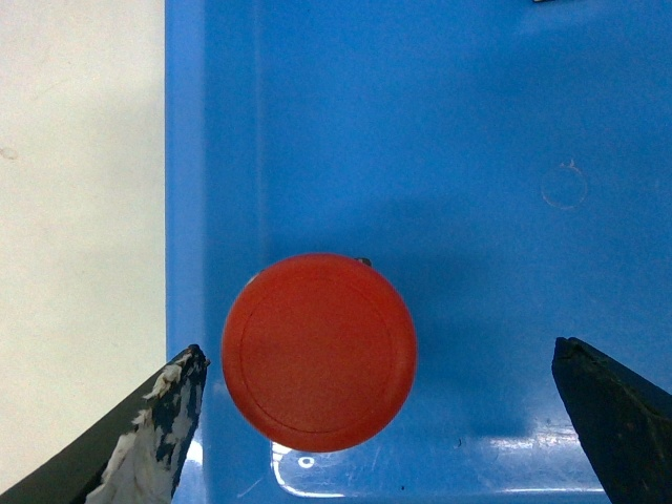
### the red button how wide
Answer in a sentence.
The red button is roughly 1.5 inches across.

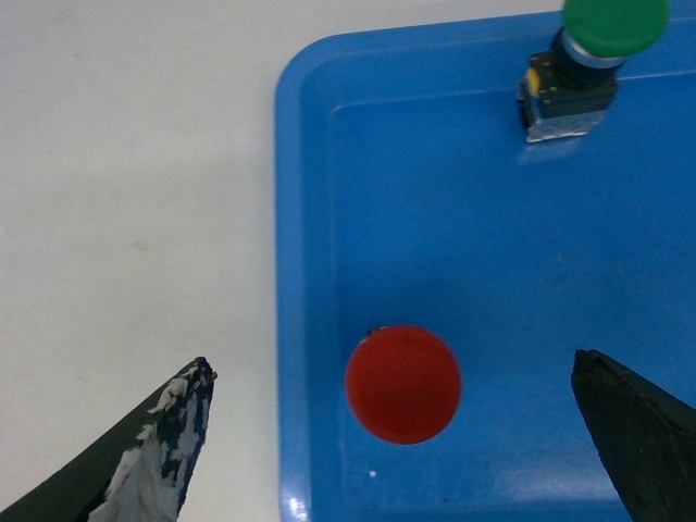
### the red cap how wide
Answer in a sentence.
The red cap is roughly 1.5 inches across.

